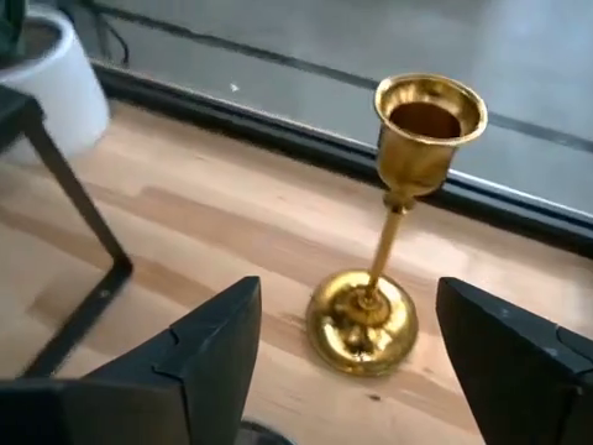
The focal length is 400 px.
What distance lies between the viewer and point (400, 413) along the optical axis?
0.693 feet

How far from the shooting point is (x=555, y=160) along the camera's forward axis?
1483 millimetres

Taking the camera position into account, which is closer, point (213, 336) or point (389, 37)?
point (213, 336)

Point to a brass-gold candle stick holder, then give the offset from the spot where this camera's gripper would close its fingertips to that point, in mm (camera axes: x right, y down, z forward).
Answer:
(415,156), offset (17, -37, 3)

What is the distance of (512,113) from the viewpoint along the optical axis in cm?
164.6

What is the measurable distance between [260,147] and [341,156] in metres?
0.07

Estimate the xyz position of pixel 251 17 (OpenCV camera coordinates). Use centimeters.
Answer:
(-23.4, -107.4, 210.8)

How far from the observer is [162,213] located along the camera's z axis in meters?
0.29

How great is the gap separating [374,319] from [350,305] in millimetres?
16

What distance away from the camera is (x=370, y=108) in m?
1.67

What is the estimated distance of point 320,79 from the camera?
1.79m

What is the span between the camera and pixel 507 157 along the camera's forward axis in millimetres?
1492

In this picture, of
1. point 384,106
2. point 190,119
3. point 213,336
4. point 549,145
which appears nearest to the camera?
point 213,336

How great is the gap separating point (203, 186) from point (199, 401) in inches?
9.99

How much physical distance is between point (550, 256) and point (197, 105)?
0.968ft

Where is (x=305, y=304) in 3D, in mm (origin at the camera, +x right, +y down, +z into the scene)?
(6, 51, 249)

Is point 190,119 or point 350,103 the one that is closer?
point 190,119

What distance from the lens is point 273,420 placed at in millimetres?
212
